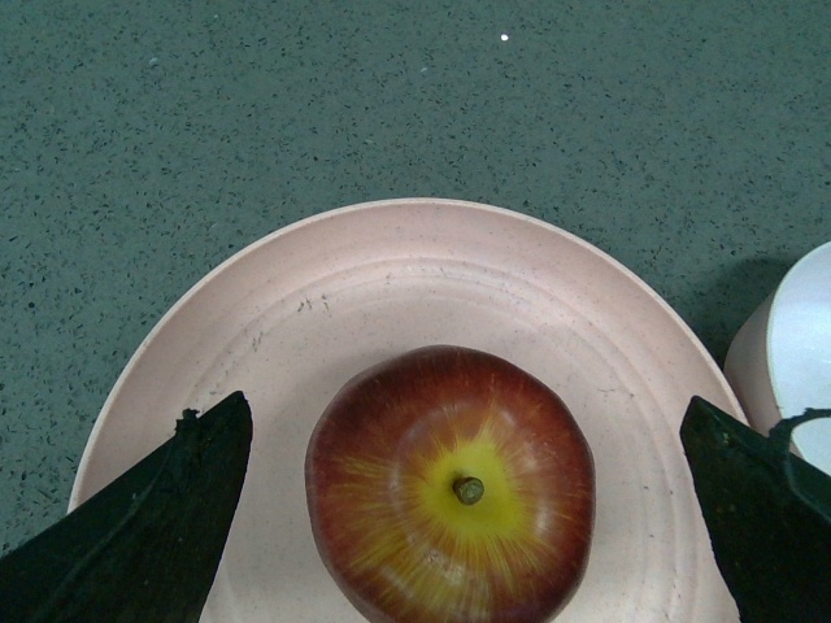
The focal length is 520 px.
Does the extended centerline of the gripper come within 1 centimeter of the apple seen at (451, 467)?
no
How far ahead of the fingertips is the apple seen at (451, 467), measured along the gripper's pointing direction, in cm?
0.8 centimeters
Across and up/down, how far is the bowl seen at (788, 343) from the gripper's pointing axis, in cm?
14.4 centimeters to the right and 4.8 centimeters down
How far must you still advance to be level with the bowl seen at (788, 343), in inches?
3.9 inches
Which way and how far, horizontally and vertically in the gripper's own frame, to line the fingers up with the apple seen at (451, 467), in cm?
0.2 centimeters to the left and 2.4 centimeters down
